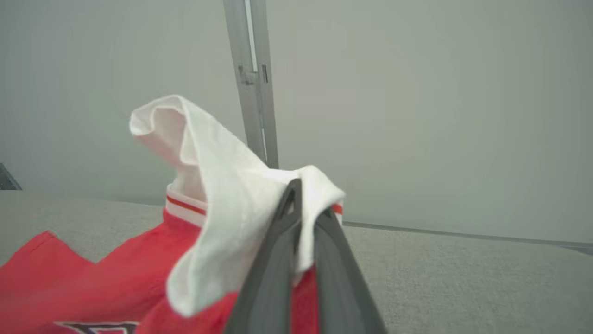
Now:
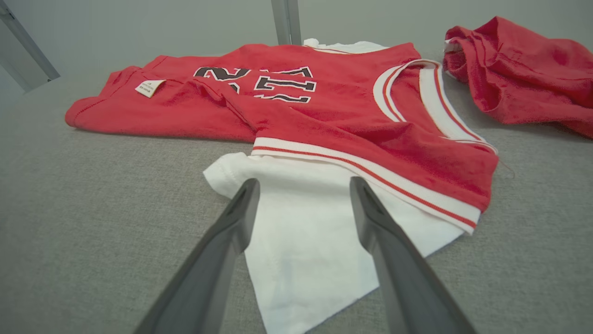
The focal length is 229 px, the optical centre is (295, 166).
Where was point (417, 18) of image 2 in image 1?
[415, 155]
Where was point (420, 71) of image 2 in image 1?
out of view
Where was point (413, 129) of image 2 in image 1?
out of view
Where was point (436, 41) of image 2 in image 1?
[437, 178]
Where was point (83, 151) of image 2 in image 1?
out of view
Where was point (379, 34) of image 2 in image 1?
[370, 166]
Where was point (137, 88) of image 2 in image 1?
out of view
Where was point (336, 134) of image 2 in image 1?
out of view
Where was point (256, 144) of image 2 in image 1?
out of view
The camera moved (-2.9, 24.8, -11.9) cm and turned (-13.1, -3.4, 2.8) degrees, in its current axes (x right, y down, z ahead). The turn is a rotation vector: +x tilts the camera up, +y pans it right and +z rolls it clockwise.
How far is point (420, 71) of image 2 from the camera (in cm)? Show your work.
In image 1: out of view, so can't triangulate
Depth ≈ 24.3 cm
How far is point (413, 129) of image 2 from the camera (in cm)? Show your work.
In image 1: out of view, so can't triangulate
Depth ≈ 16.6 cm
